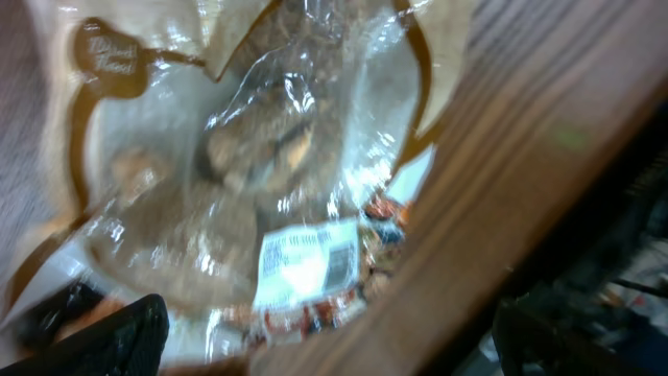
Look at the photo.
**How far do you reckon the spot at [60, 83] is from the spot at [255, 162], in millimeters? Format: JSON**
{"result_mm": 68}

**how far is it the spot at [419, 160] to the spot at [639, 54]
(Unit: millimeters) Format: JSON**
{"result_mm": 146}

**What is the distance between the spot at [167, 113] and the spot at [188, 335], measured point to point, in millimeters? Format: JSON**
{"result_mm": 88}

